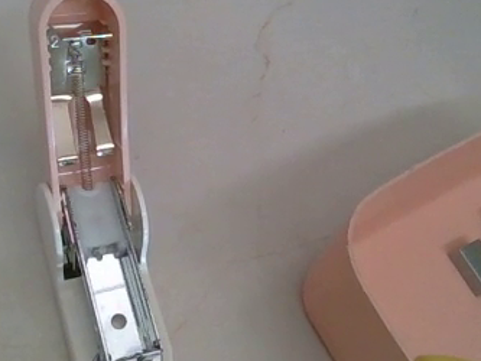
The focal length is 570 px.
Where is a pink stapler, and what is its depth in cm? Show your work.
Pixel: (91, 211)
Endpoints: (38, 203), (139, 188)
Size in the image = sqrt((139 - 38)**2 + (203 - 188)**2) = 102 px
Physical size ~ 2.8 cm
Distance = focal length * physical size / size in the image = 570 * 2.8 / 102 = 15.6 cm
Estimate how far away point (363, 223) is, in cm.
19.8
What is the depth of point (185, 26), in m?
0.231
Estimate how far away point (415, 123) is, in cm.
23.9
